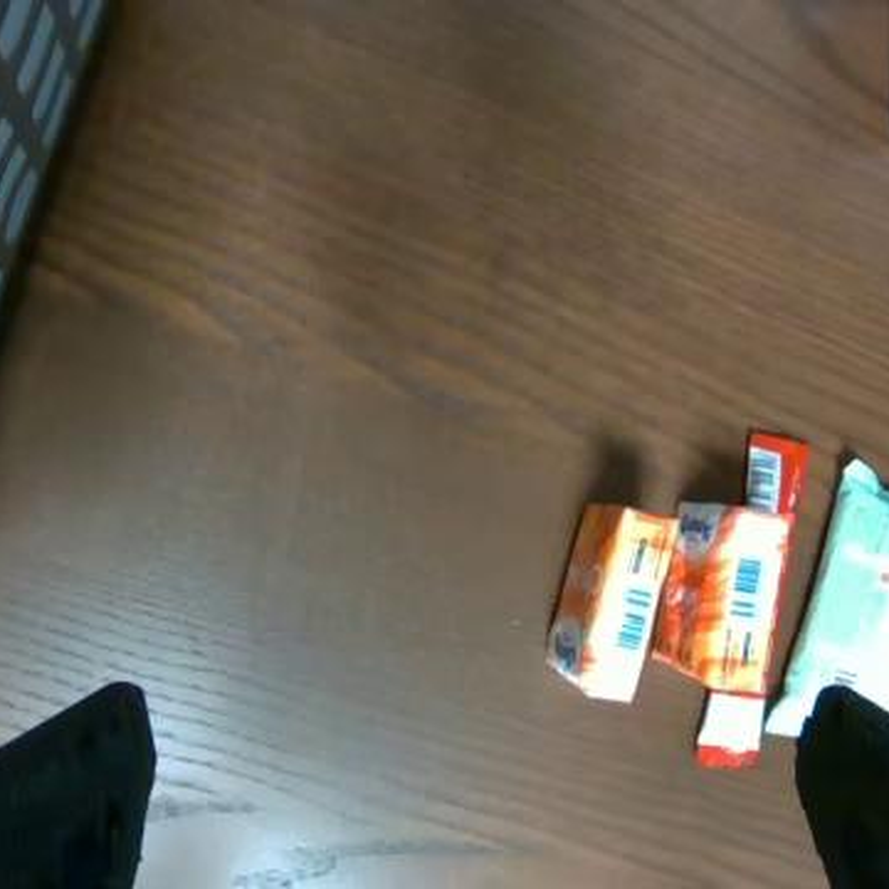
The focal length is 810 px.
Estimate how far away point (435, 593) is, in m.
0.35
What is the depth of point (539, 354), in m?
0.36
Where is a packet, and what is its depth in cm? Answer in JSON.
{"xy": [603, 618], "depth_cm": 31.2}
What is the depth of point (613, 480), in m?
0.37
